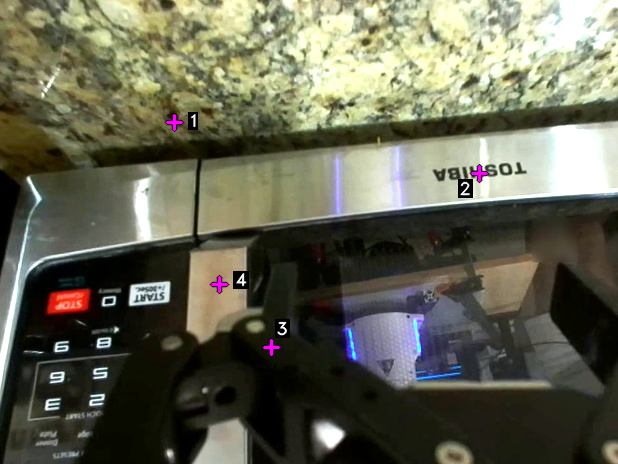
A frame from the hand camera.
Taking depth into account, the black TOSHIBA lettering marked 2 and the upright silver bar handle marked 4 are 14.6 cm apart.
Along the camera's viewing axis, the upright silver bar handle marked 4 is 19.9 cm out.
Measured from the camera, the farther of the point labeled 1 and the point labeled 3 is the point labeled 1.
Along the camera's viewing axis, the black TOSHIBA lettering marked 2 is 24.6 cm out.
